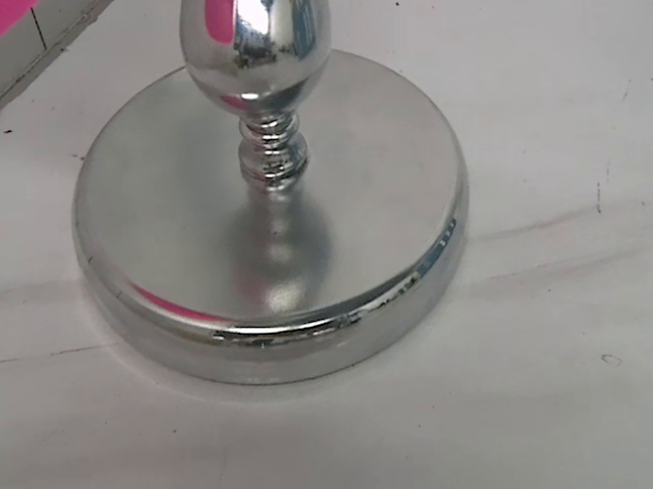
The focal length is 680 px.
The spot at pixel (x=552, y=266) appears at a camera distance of 251 millimetres.
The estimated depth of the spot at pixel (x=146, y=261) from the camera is 229 millimetres.
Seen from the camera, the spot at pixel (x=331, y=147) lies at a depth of 254 millimetres.
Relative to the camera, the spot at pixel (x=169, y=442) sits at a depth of 217 millimetres.
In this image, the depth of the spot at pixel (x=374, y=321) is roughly 218 millimetres.
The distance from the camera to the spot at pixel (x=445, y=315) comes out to 240 millimetres.
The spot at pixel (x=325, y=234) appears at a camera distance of 232 millimetres.
